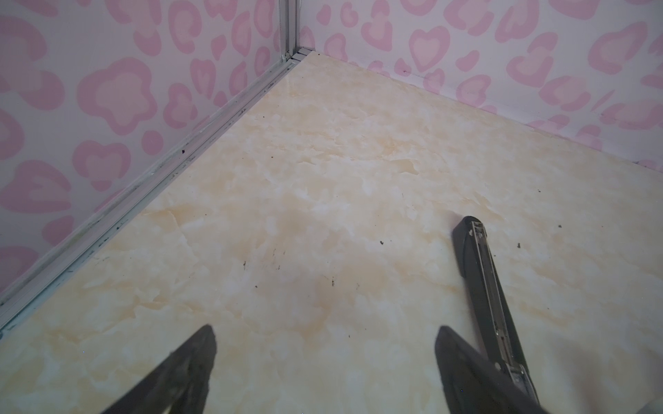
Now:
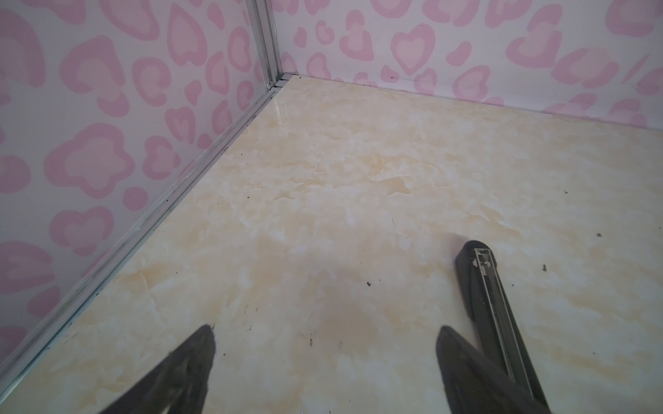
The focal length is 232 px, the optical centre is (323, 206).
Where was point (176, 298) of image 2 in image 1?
[206, 236]
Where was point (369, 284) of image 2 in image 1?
[382, 242]
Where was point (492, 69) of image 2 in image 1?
[493, 80]
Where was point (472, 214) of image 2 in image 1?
[467, 198]
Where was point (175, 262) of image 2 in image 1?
[204, 205]
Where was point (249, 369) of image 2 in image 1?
[279, 300]
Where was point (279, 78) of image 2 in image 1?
[296, 51]
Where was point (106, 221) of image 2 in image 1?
[124, 160]
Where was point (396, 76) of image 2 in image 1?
[408, 70]
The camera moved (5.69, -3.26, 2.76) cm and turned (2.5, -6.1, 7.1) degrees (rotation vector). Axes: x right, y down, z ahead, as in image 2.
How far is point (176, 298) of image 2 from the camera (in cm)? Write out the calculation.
Same point in image 1: (206, 236)
Lens distortion: small
With the camera's turn undone = (206, 236) rotated by (-2.5, 6.1, -7.1) degrees = (240, 257)
Disparity in x = 240 - 176 = 64 px
Pixels from centre = 240 - 323 = -83 px
Depth = (focal length * move right - pixels from centre * move ahead) / disparity = (232 * 5.69 - (-83) * 2.76) / 64 = (1320.08 - (-229.08)) / 64 = 1549.16 / 64 = 24.2 cm
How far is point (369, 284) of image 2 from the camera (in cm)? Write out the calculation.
Same point in image 1: (382, 242)
Lens distortion: small
With the camera's turn undone = (382, 242) rotated by (-2.5, 6.1, -7.1) degrees = (414, 244)
Disparity in x = 414 - 369 = 45 px
Pixels from centre = 414 - 323 = 91 px
Depth = (focal length * move right - pixels from centre * move ahead) / disparity = (232 * 5.69 - 91 * 2.76) / 45 = (1320.08 - 251.16) / 45 = 1068.92 / 45 = 23.8 cm
